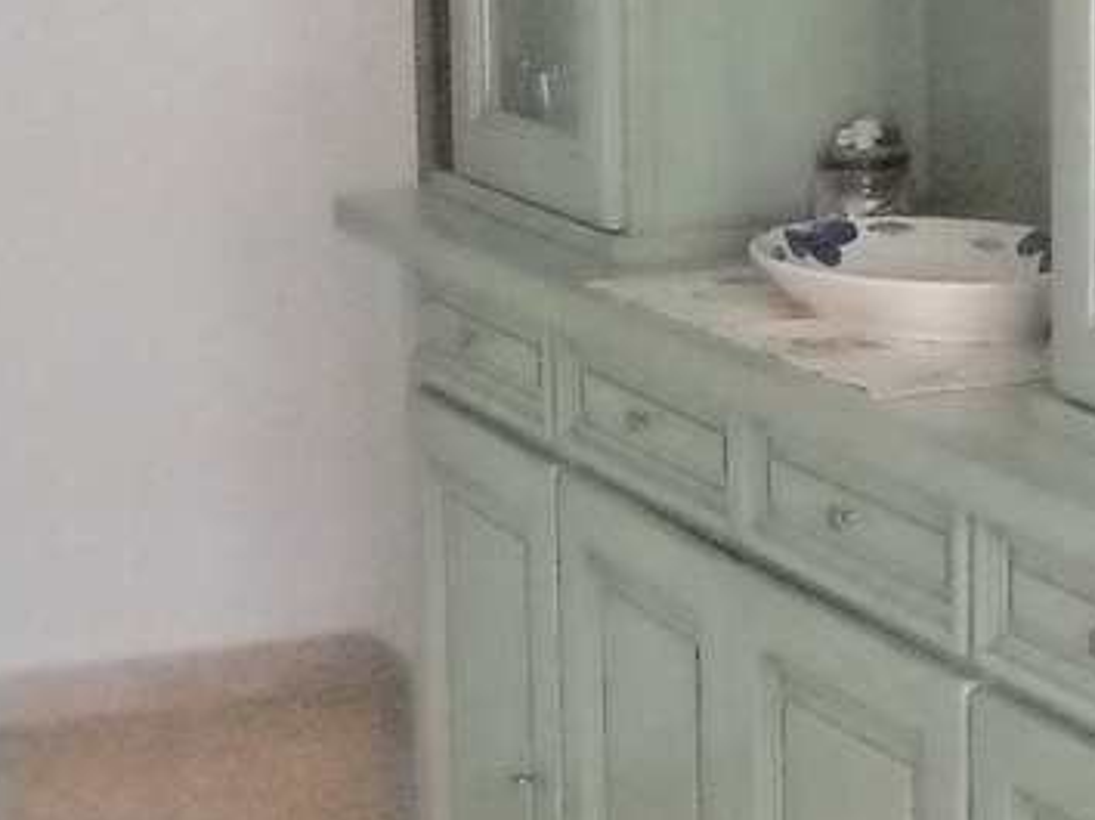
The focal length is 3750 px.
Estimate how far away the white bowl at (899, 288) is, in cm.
366.2
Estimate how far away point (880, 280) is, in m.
3.63
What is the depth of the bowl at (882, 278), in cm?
366.2
